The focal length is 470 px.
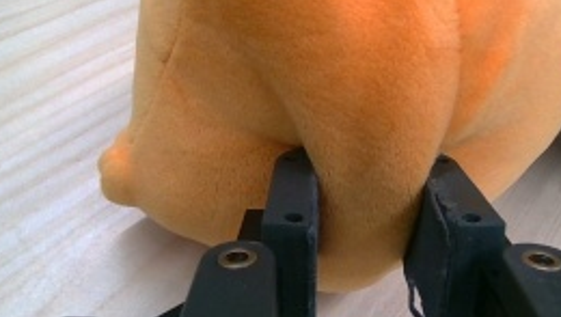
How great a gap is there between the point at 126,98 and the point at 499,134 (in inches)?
5.55

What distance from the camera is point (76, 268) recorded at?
0.15 metres

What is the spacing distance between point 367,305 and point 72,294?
0.09 metres

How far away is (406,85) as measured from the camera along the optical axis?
79mm

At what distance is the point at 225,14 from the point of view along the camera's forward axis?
8.3cm

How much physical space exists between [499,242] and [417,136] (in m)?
0.02

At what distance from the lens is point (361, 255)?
98 mm

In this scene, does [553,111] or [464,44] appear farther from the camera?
[553,111]

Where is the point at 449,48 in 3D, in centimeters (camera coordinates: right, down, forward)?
(2.9, -1.9, 7.8)

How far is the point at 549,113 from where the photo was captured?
0.12 meters

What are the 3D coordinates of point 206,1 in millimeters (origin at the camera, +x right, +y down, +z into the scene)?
(-13, -28, 84)

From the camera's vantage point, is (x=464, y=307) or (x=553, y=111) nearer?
(x=464, y=307)

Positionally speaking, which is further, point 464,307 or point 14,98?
point 14,98

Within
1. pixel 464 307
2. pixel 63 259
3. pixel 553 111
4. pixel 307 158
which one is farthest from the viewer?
pixel 63 259

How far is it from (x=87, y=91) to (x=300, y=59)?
0.13 metres

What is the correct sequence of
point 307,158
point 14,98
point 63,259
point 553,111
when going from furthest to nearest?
point 14,98 → point 63,259 → point 553,111 → point 307,158

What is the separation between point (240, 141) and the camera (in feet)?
0.33

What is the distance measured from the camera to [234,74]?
90mm

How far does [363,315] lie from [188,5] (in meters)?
0.11

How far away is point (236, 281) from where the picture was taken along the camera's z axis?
6.6cm

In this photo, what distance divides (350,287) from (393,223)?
0.03 m

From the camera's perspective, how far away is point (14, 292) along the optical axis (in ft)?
0.46

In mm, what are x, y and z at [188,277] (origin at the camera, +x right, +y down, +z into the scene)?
(-28, 37, 150)
